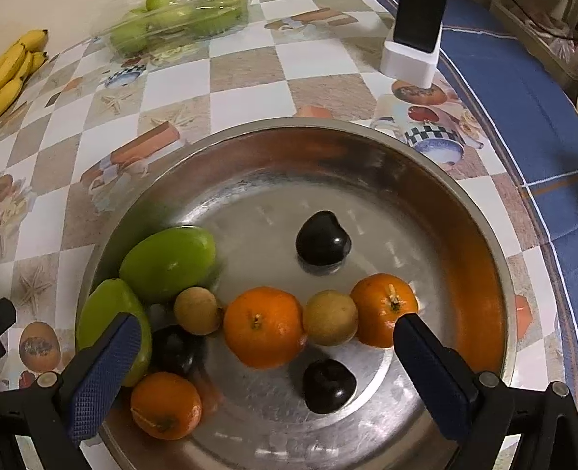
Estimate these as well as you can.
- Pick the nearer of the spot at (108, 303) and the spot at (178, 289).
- the spot at (108, 303)
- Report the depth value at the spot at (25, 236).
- roughly 19.2cm
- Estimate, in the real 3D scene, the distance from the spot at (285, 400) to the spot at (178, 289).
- roughly 8.2cm
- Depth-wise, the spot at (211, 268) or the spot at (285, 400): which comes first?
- the spot at (285, 400)
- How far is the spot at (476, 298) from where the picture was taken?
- roughly 14.0cm
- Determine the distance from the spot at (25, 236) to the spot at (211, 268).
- roughly 19.0cm
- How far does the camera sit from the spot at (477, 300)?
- roughly 14.0cm
